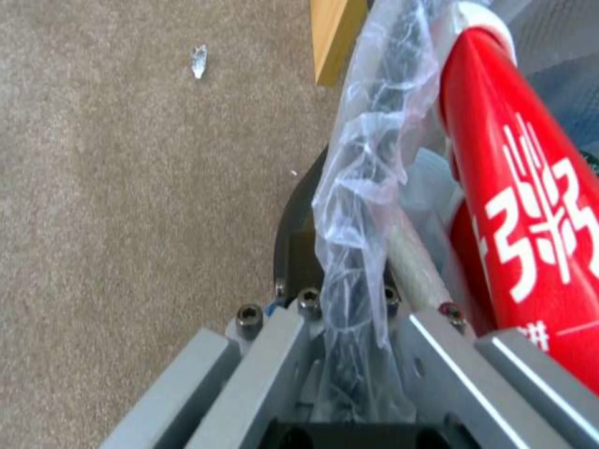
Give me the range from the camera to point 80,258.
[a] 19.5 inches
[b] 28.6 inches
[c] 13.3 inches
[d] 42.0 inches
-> c
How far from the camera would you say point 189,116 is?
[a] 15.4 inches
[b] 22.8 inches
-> a
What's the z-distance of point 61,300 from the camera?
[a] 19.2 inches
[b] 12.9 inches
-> b
